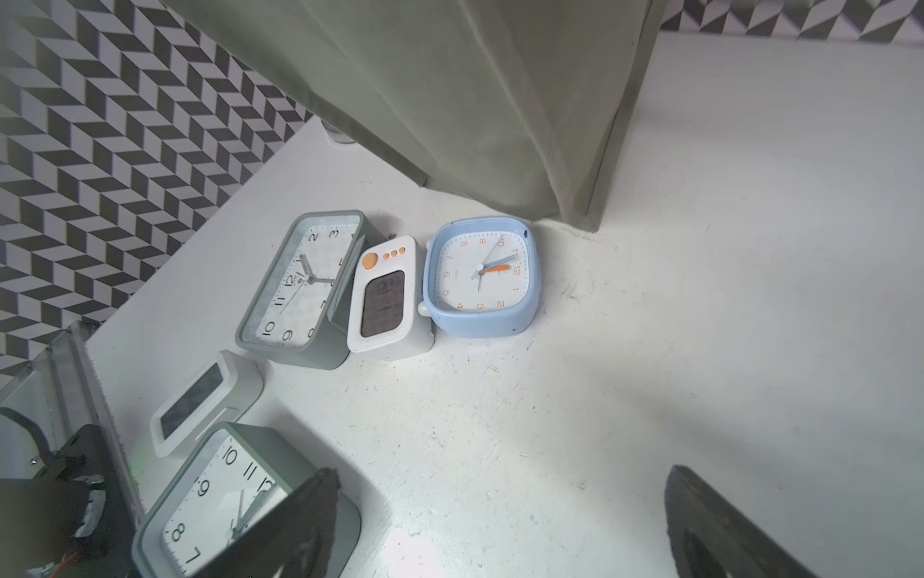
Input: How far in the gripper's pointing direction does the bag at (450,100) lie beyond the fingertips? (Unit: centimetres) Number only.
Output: 13.5
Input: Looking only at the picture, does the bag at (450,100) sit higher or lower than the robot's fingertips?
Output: higher
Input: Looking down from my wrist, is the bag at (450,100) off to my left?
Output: yes
